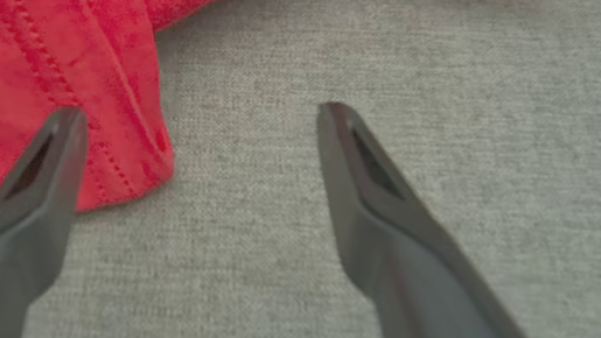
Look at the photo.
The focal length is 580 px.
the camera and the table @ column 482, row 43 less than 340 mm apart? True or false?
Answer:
true
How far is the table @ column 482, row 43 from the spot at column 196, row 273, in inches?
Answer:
4.0 in
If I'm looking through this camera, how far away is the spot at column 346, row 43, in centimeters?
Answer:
16.1 cm
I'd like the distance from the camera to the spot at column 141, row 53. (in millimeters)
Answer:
122 mm
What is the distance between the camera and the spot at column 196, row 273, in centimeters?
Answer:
12.6 cm
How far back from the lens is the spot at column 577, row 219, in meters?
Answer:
0.146 m
